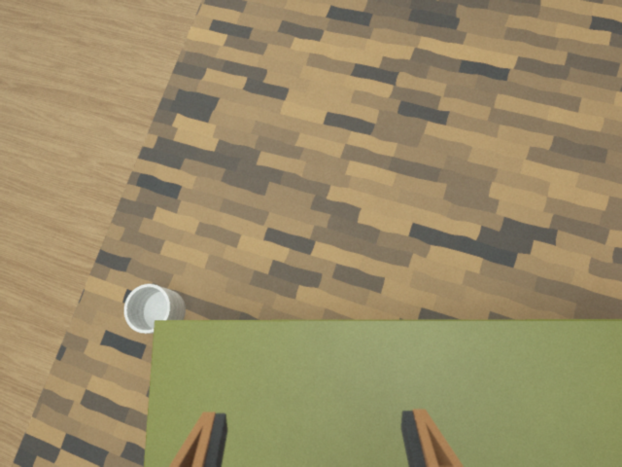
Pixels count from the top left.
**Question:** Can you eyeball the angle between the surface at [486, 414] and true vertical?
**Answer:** ~90°.

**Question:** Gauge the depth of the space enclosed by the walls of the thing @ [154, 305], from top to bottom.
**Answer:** ~0.022 m.

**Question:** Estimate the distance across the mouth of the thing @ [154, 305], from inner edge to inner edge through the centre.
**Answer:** ~0.027 m.

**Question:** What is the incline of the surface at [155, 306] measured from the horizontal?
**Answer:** ~0°.

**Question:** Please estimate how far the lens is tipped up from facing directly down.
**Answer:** ~16°.

